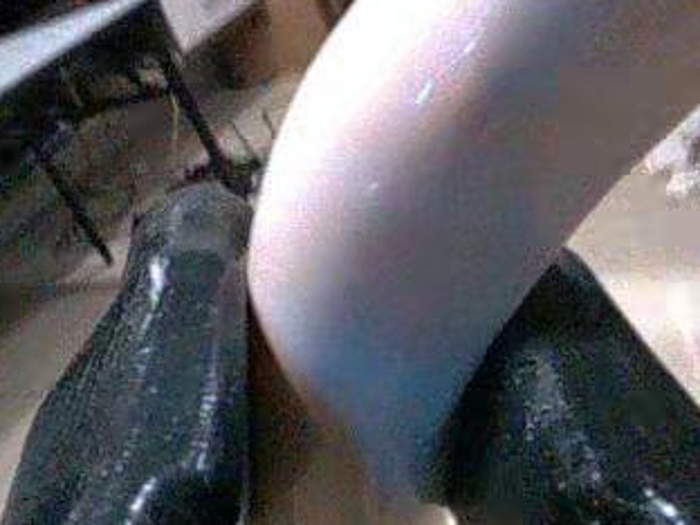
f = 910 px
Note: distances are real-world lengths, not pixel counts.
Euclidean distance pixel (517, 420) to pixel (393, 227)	15 millimetres.
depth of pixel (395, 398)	68 millimetres.
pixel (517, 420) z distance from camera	64 millimetres.
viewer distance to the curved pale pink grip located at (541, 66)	57 millimetres.
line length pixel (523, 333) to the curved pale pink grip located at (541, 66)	20 millimetres.
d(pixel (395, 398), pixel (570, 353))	13 millimetres.
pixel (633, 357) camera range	67 millimetres.
